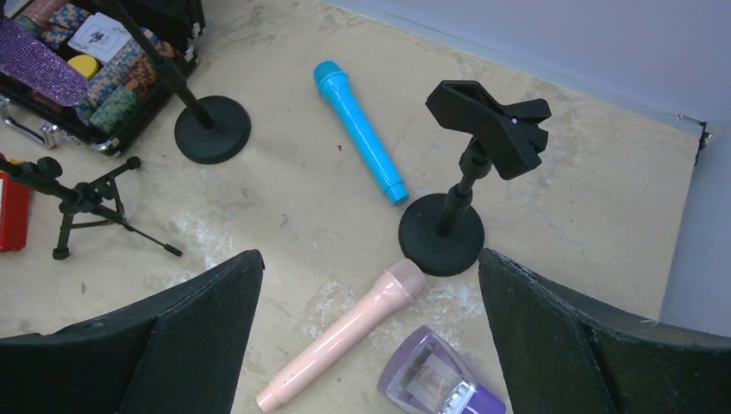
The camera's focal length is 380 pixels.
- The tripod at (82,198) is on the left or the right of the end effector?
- left
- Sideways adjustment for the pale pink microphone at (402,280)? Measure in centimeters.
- 3.6 centimeters right
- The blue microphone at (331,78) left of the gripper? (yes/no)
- yes
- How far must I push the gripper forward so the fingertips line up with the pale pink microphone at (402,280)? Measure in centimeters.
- around 15.5 centimeters
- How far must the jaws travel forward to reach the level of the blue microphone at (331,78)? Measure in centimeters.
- around 41.6 centimeters
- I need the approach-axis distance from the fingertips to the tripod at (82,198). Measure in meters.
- around 0.215 meters
